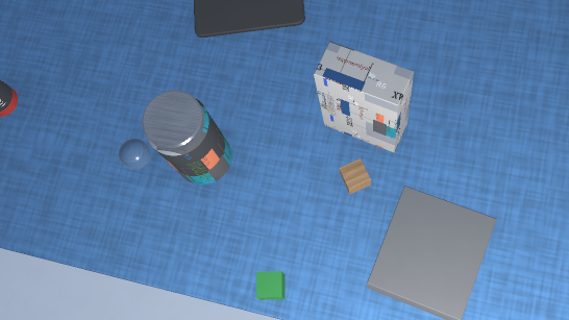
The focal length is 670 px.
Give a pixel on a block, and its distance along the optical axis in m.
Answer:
(270,286), 0.775 m

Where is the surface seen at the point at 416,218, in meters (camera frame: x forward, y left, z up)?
(0.755, -0.147, -0.065)

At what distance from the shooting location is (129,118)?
0.894 m

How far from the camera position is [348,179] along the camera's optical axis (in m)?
0.801

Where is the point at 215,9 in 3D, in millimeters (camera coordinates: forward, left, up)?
(916, 94, 203)

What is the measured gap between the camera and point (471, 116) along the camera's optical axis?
0.834 meters

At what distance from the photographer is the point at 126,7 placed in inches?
37.21

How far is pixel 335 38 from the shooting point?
0.889 meters

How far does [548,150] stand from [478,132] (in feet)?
0.272

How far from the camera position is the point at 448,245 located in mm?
741

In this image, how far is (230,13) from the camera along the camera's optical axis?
91.1 centimetres

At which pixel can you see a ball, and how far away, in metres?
(134, 153), 0.837 metres

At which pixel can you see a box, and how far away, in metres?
(364, 95), 0.699 metres

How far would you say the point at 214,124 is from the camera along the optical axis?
76.7 cm
